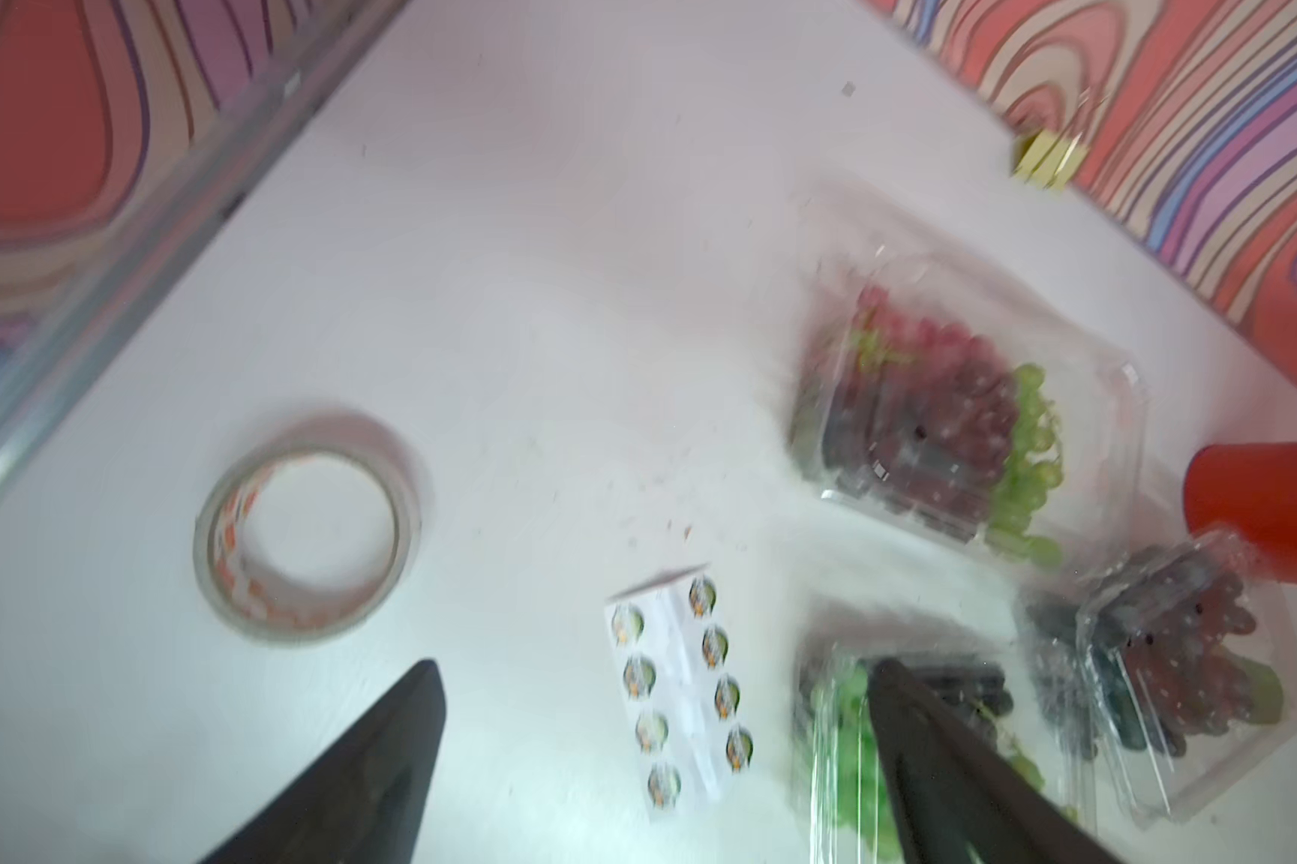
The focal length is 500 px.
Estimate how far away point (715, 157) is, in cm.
35.4
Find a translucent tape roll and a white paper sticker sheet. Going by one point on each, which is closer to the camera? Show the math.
Translucent tape roll: pixel (232, 539), depth: about 24.8 cm
White paper sticker sheet: pixel (680, 690), depth: about 30.0 cm
Comparison: 24.8 < 30.0
Answer: translucent tape roll
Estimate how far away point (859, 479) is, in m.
0.287
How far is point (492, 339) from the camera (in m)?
0.301
